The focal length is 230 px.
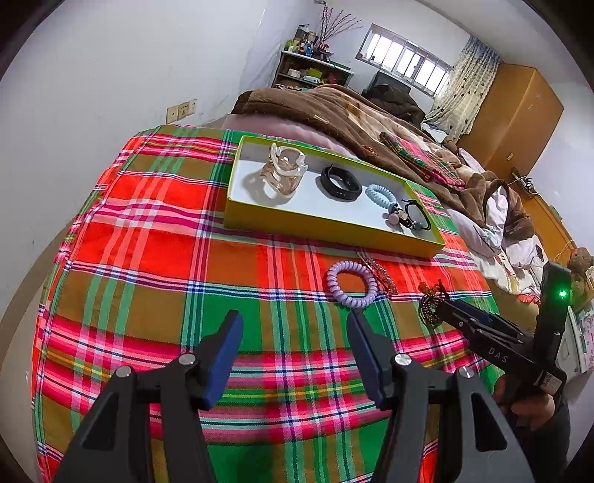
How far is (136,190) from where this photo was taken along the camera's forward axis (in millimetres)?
196

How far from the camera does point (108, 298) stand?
0.417ft

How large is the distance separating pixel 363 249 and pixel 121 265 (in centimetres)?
23.8

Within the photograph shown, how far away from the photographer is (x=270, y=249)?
0.675ft

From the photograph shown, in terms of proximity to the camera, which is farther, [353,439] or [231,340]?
[353,439]

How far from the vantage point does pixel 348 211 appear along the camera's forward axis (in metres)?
0.28

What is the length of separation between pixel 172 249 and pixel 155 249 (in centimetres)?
1.5

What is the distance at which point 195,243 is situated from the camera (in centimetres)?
18.3

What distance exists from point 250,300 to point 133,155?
0.25 meters

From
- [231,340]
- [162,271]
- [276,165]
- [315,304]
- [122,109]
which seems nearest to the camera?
[231,340]

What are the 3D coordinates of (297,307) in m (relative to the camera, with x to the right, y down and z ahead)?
(0.003, 0.041, 0.178)

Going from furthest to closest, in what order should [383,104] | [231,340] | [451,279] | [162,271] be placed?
1. [383,104]
2. [451,279]
3. [162,271]
4. [231,340]

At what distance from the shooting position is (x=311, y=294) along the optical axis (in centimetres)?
19.2

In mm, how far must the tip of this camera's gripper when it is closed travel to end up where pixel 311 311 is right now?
52

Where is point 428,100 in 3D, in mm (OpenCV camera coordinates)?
(1529, -1751, 1797)

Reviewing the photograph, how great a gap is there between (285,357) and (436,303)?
0.630 feet

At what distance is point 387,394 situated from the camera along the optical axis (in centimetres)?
6.3

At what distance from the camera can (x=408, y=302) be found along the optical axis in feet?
0.71

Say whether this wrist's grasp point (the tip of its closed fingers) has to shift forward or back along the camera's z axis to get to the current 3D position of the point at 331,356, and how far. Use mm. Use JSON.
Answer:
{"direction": "forward", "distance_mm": 30}

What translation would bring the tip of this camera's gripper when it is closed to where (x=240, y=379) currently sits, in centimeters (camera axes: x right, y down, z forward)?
(-3.4, 4.7, 0.1)

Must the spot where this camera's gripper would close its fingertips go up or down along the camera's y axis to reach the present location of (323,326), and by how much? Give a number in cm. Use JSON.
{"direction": "down", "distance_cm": 2.1}

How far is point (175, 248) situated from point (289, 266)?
10.0 centimetres

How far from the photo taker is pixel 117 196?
0.18 meters

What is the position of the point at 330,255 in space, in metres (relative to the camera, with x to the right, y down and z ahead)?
(0.037, 0.000, 0.225)

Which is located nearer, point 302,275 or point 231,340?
point 231,340

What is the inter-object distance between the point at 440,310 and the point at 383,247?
0.324 feet

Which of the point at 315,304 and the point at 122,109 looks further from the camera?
the point at 122,109
